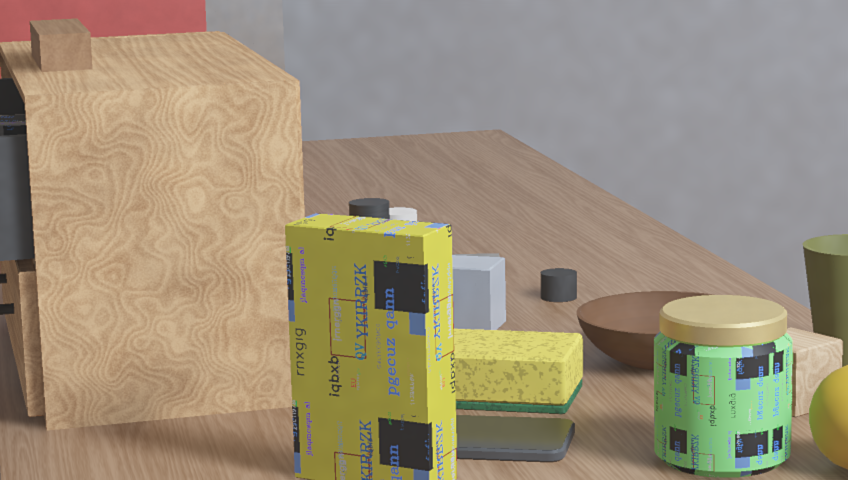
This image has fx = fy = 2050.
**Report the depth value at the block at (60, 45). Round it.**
5 feet

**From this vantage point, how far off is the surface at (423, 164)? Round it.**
8 feet

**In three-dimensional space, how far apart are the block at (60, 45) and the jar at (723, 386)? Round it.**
2 feet

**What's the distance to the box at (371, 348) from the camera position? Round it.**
4 feet

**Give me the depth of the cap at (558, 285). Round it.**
6 feet

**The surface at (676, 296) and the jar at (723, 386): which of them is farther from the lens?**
the surface at (676, 296)

